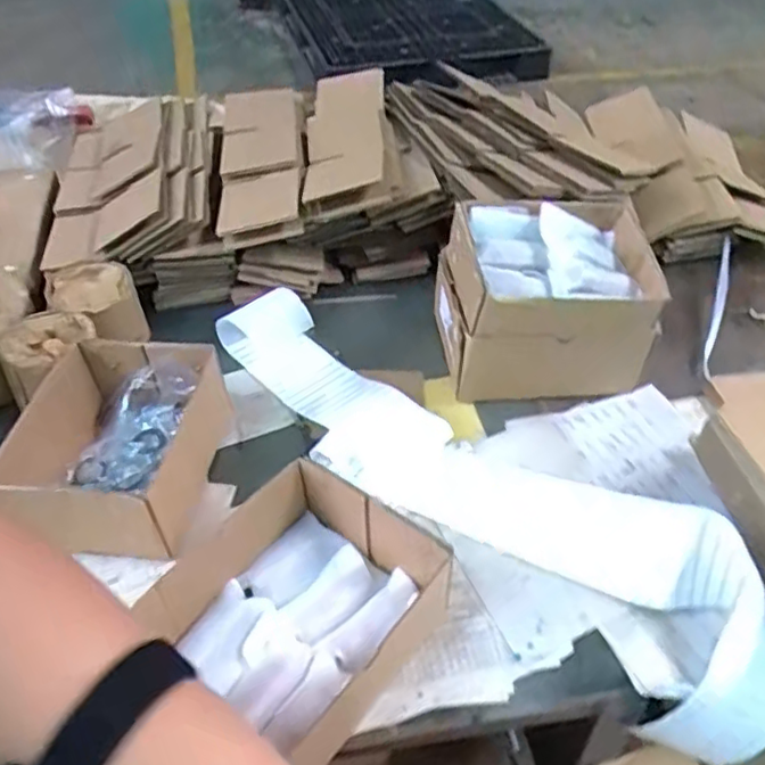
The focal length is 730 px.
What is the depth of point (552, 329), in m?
0.695
